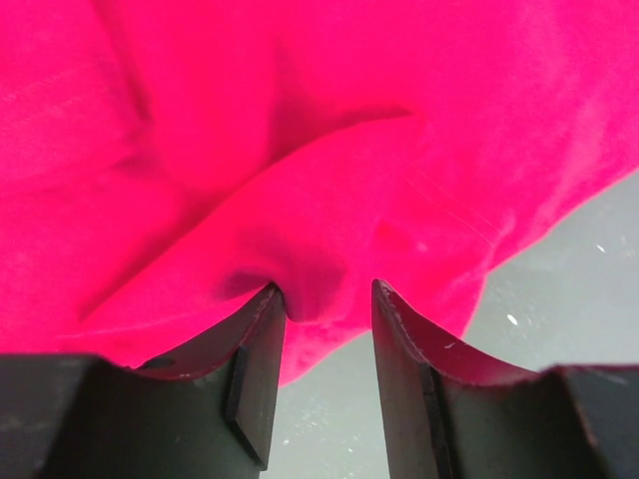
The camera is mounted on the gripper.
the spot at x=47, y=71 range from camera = 113 millimeters
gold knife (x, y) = not in this picture
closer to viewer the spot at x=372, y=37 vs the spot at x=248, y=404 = the spot at x=248, y=404
